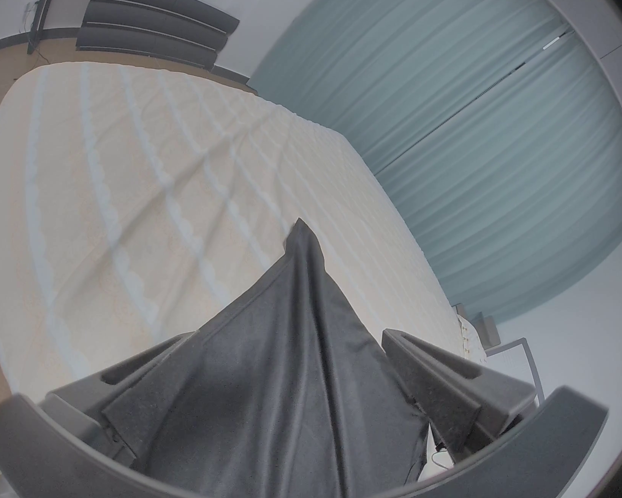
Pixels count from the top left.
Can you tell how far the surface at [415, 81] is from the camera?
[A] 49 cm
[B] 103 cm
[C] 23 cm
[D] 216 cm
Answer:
[B] 103 cm
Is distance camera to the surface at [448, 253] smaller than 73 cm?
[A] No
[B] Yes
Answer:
[A] No
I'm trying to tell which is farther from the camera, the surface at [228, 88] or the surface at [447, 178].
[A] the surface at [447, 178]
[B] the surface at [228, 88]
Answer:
[A] the surface at [447, 178]
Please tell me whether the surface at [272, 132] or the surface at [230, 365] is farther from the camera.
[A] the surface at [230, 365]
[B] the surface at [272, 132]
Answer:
[B] the surface at [272, 132]
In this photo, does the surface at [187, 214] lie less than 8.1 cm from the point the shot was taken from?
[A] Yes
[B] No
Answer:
[B] No
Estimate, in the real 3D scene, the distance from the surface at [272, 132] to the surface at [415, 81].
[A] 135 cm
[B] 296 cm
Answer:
[A] 135 cm
